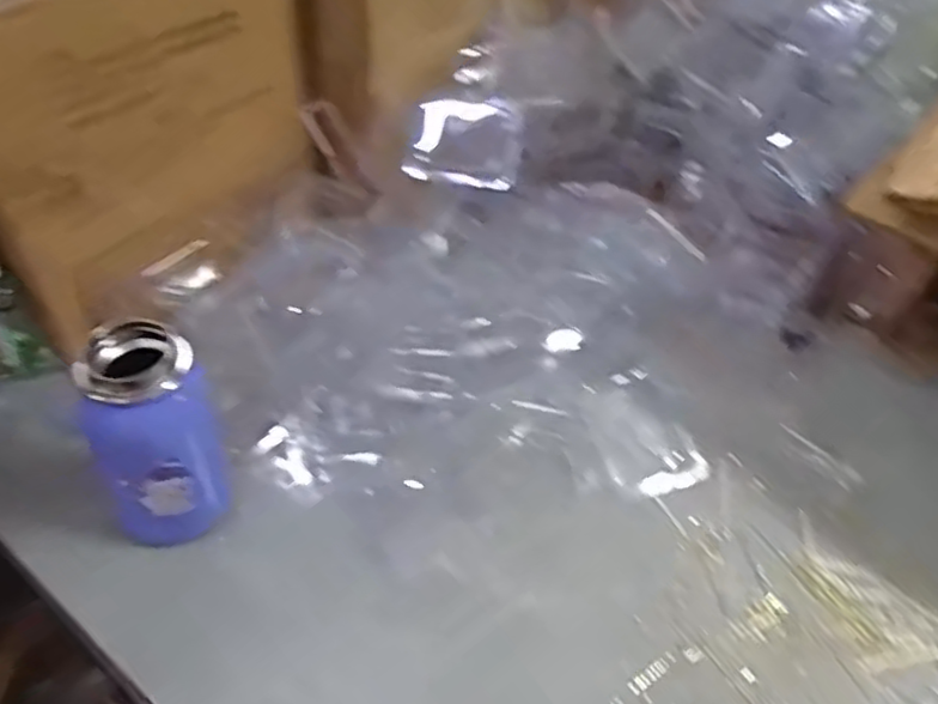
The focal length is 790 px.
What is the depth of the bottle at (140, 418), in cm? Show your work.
Edge pixels: (118, 323), (180, 543)
Actual size: about 13.9 cm
Apparent size = sqrt((180 - 118)^2 + (543 - 323)^2) = 229 px
Depth = focal length * actual size / apparent size = 790 * 13.9 / 229 = 48.0 cm
